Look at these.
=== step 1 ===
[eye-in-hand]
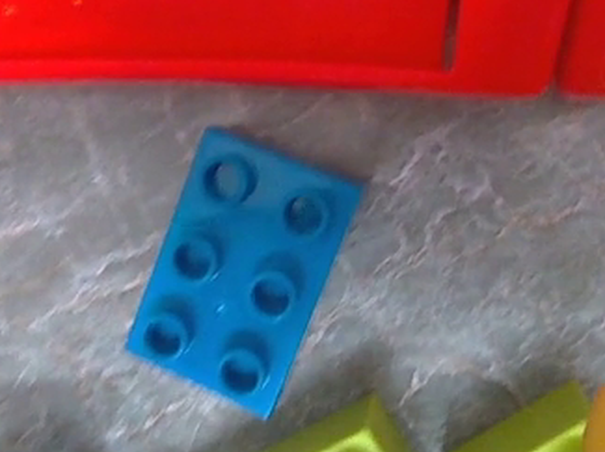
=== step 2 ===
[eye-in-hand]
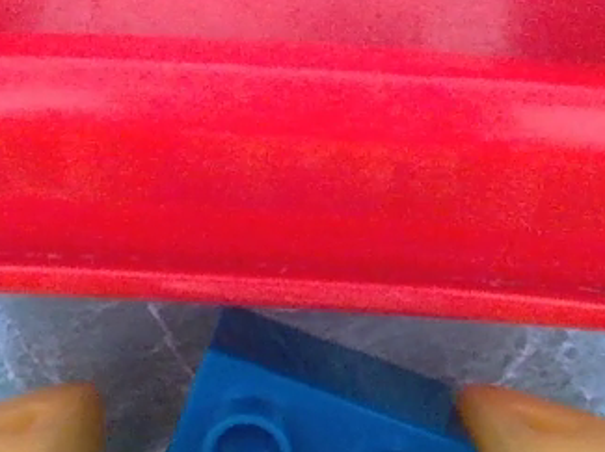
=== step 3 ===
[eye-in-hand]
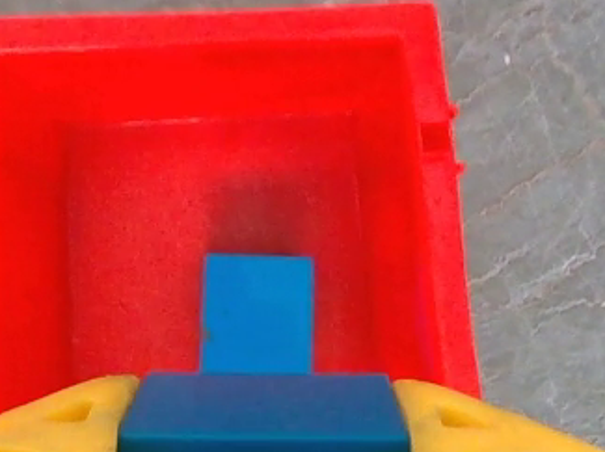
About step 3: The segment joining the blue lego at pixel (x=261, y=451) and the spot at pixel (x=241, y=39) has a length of 119mm.
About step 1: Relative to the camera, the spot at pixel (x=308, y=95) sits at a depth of 150mm.
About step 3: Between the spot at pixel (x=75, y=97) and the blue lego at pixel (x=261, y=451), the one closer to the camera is the blue lego at pixel (x=261, y=451).
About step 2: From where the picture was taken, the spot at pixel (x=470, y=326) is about 100mm away.
